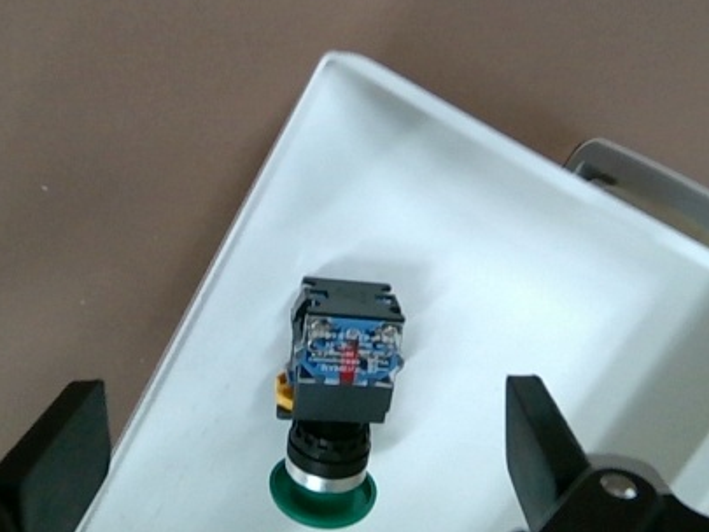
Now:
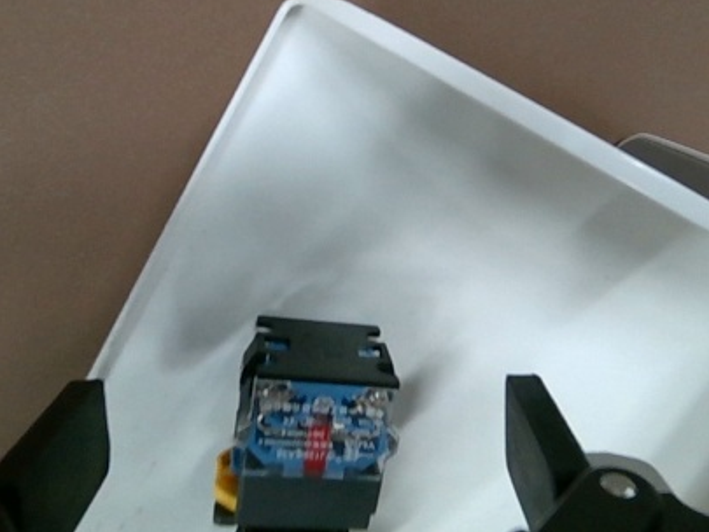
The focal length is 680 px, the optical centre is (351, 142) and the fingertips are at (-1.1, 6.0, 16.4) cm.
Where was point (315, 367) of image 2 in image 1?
[346, 309]
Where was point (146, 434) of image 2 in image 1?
[221, 363]
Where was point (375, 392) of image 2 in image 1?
[388, 326]
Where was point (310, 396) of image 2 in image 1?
[344, 327]
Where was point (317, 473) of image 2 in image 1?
[349, 381]
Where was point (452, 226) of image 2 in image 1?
[442, 210]
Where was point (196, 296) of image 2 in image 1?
[258, 266]
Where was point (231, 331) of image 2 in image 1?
[285, 287]
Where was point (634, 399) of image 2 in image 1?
[581, 339]
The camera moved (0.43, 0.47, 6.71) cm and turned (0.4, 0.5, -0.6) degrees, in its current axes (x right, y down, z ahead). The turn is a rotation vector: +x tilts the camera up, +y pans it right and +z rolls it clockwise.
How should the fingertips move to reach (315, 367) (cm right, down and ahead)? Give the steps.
Same point in image 1: (346, 309)
Lens distortion: small
Without the rotation = (346, 309) rotated by (-0.4, -0.5, 0.6) degrees = (338, 314)
Shift in y = 314 - 367 = -53 px
Pixels from centre = 314 - 142 = 172 px
Depth = (focal length * move down - pixels from centre * move ahead) / shift = (680 * 0.47 - 172 * 6.71) / (-53) = (319.6 - 1154.12) / (-53) = -834.52 / (-53) = 15.7 cm
Right of the camera = (x - centre x) * depth / focal length = (315 - 351) * 15.7 / 680 = -0.8 cm
Down from the camera = (y - centre y) * depth / focal length = (367 - 142) * 15.7 / 680 = 5.2 cm
From the fingertips = (right, down, depth) - fingertips = (-0.8, 5.2, 15.7) - (-1.1, 6.0, 16.4) = (0.3, -0.8, -0.7) cm
Would the fingertips close on that exact spot? yes
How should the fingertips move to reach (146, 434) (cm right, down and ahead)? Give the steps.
Same point in image 1: (221, 363)
Lens distortion: small
Without the rotation = (221, 363) rotated by (-0.4, -0.5, 0.6) degrees = (212, 367)
Shift in y = 367 - 434 = -67 px
Pixels from centre = 367 - 142 = 225 px
Depth = (focal length * move down - pixels from centre * move ahead) / shift = (680 * 0.47 - 225 * 6.71) / (-67) = (319.6 - 1509.75) / (-67) = -1190.15 / (-67) = 17.8 cm
Right of the camera = (x - centre x) * depth / focal length = (146 - 351) * 17.8 / 680 = -5.4 cm
Down from the camera = (y - centre y) * depth / focal length = (434 - 142) * 17.8 / 680 = 7.6 cm
From the fingertips = (right, down, depth) - fingertips = (-5.4, 7.6, 17.8) - (-1.1, 6.0, 16.4) = (-4.3, 1.6, 1.4) cm
Would the fingertips close on that exact spot? no
